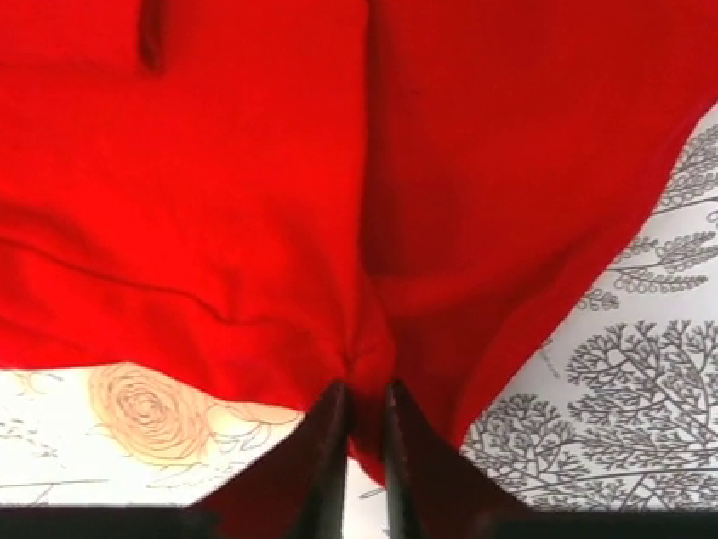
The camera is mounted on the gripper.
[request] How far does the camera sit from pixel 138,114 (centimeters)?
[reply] 15.8 centimeters
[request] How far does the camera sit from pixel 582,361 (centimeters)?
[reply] 15.2 centimeters
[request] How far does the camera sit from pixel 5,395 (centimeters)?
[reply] 21.1 centimeters
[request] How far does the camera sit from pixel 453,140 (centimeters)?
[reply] 14.2 centimeters
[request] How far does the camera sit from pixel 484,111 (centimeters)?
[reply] 13.8 centimeters
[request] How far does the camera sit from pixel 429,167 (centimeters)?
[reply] 14.6 centimeters
